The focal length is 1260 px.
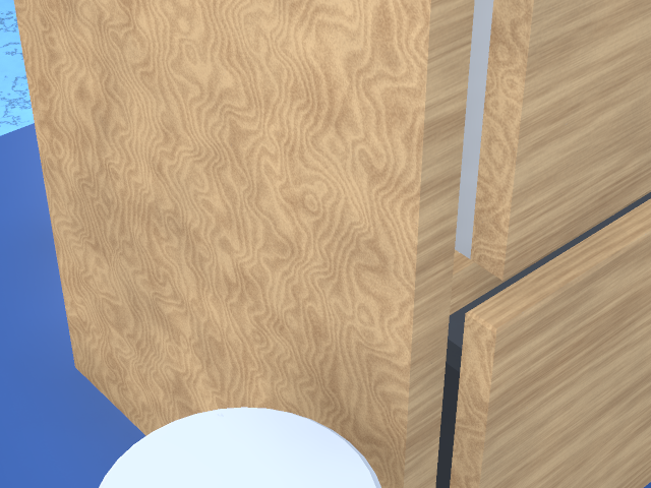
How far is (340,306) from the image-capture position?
0.365 metres

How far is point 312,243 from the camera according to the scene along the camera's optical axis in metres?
0.363

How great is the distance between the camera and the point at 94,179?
0.463m

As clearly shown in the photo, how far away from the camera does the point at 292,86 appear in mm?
337

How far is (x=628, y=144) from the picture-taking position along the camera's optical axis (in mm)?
349

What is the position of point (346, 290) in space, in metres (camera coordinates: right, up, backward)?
(0.006, -0.013, -0.359)

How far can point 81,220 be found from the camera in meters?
0.488

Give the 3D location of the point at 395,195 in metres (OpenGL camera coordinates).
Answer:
(0.018, 0.012, -0.322)

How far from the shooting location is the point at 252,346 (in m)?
0.419

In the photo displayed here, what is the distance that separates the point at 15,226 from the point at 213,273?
258mm

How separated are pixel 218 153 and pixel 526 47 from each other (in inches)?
4.75

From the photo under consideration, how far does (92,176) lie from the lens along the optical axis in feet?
1.520

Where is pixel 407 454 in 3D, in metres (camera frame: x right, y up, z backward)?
(0.024, -0.062, -0.372)

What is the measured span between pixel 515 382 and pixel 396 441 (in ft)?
0.129

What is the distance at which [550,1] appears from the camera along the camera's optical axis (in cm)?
29.1

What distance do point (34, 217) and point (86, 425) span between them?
157 millimetres

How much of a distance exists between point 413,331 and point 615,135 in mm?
77

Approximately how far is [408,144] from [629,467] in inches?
8.32
